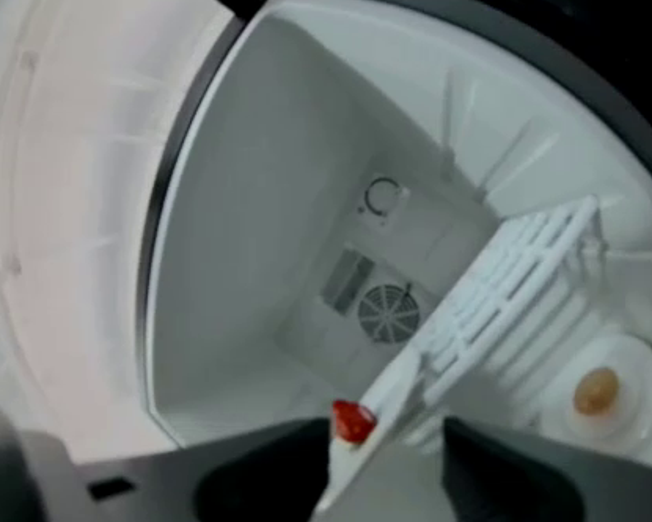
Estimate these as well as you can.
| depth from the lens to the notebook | not found |
